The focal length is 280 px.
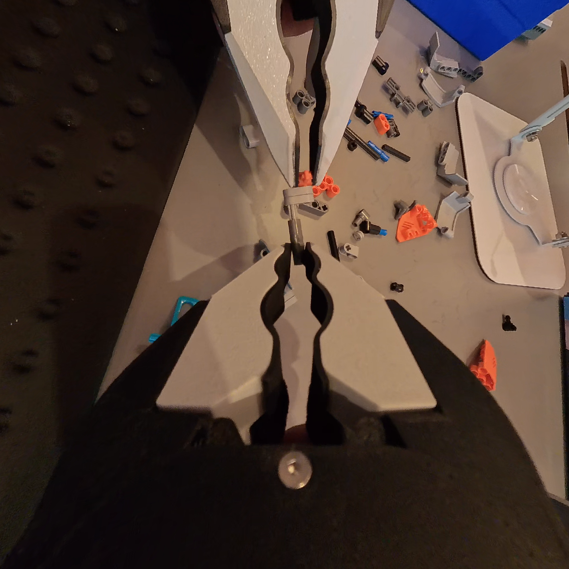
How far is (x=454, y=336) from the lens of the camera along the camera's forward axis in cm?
24.8

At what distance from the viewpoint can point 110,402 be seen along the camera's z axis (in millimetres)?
67

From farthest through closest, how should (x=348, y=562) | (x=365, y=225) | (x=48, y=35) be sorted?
(x=365, y=225) > (x=48, y=35) > (x=348, y=562)

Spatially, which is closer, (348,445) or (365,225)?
(348,445)

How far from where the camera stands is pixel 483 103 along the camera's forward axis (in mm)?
322

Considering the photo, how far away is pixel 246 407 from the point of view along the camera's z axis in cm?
7.0

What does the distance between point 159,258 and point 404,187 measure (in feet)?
0.709

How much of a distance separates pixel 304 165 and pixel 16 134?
0.167 metres

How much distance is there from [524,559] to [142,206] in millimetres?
172

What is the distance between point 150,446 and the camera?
0.193 feet

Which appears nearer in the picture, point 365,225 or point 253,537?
point 253,537

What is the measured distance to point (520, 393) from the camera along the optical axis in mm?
270

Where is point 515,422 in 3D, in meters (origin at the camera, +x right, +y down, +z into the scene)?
(0.217, 0.128, 0.261)

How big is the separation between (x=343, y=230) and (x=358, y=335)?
0.151 metres

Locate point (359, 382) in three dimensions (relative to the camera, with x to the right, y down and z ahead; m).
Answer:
(0.018, 0.023, 0.069)

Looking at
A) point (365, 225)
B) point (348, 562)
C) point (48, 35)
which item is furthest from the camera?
point (365, 225)

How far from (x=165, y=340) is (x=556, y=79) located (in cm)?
68.7

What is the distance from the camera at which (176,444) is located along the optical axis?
0.194 feet

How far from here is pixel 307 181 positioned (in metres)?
0.142

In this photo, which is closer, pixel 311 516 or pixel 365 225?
pixel 311 516

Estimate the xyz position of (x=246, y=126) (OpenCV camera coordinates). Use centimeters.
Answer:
(-2.5, -10.9, 19.1)

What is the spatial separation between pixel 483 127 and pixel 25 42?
40.4 cm

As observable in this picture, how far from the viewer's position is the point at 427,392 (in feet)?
0.217
